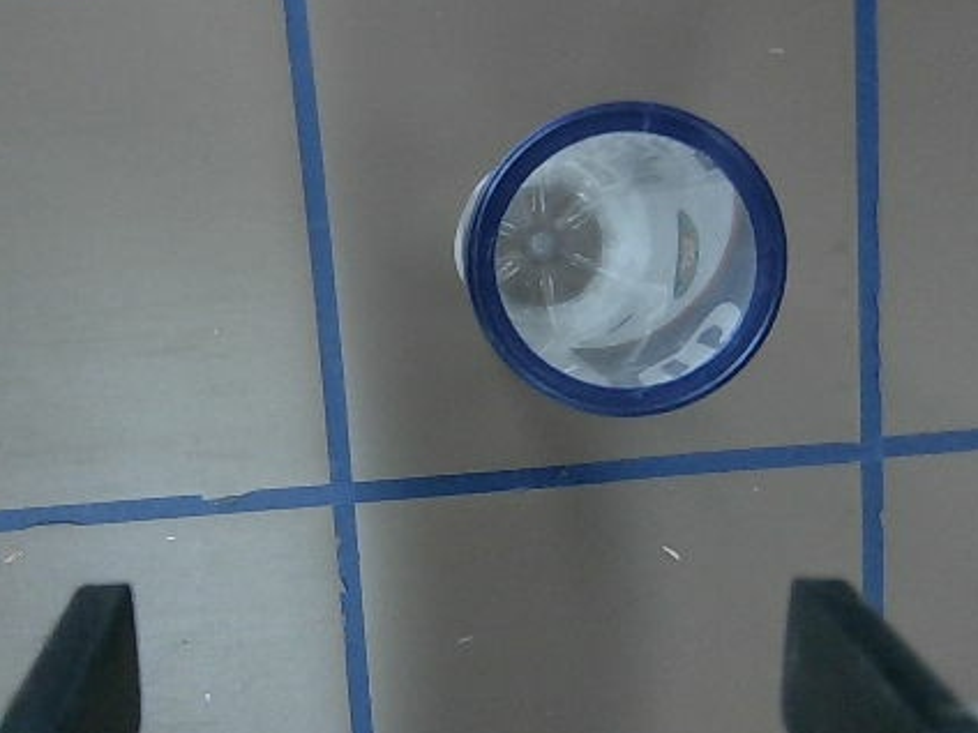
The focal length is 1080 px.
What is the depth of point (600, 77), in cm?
46.0
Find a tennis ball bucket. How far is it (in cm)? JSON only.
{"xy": [584, 233], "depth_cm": 46.9}
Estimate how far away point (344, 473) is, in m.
0.48
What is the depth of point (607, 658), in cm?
49.8
